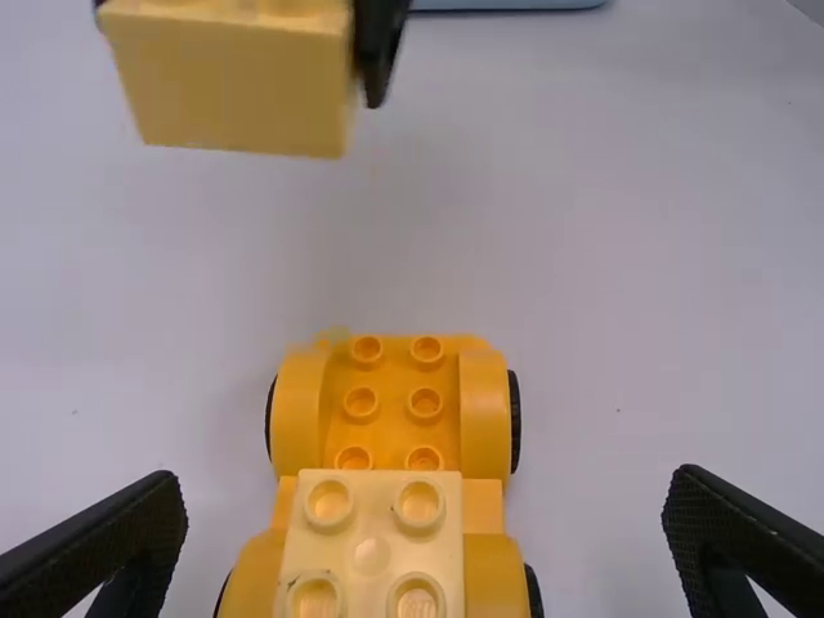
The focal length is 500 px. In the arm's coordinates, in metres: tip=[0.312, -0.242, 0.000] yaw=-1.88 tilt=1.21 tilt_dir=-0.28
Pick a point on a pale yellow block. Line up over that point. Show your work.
Pale yellow block: pixel (375, 547)
Where the gripper would land: (425, 496)
Error right in the picture: about -0.010 m
Error up in the picture: about -0.009 m
Picture right, in the arm's axes = (cos(yaw), sin(yaw)) = (cos(-1.88), sin(-1.88)) = (-0.304, -0.953)
Picture up, in the arm's axes = (-sin(yaw), cos(yaw)) = (0.953, -0.304)
Move = error right * picture right + error up * picture up = -0.010 * (-0.304, -0.953) + (-0.009) * (0.953, -0.304) = (-0.006, 0.012) m
Target = tip + move = (0.312, -0.242) + (-0.006, 0.012) = (0.306, -0.230) m
Distance to move = sqrt((-0.006)^2 + 0.012^2) = 0.013 m
Lined up to begin with (within 0.02 m)? 0.013 < 0.02, so yes
